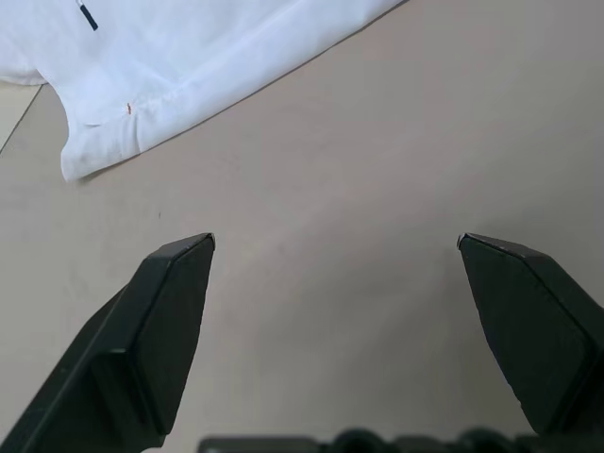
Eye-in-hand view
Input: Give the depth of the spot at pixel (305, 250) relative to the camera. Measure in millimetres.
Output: about 129 mm
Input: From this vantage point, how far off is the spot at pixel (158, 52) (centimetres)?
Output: about 18.7 cm
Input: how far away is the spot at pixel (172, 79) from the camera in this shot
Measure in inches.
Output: about 7.1 in
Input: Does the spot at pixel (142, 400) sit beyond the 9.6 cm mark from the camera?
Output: nope
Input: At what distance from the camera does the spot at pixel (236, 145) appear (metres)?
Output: about 0.160 m
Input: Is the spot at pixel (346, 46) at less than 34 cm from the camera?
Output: yep
